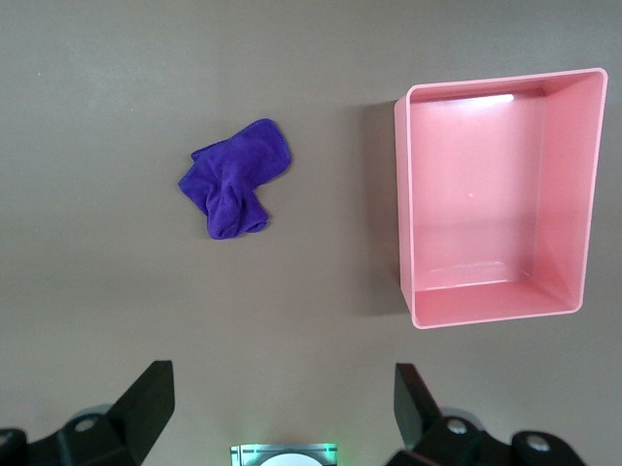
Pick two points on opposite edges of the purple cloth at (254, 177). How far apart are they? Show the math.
Real size ≈ 15.1 cm
Edge pixels: (197, 206), (289, 160)
Size in pixels = √((289 − 197)² + (206 − 160)²) = 103 px
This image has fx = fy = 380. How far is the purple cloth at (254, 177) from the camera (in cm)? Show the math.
Depth = focal length × real size / size in pixels = 380 × 15.1 / 103 = 55.7 cm
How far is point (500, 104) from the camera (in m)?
0.537
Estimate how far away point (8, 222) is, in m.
0.564
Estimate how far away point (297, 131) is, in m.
0.543
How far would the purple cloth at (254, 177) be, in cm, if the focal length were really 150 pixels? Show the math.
Depth = focal length × real size / size in pixels = 150 × 15.1 / 103 = 22.0 cm
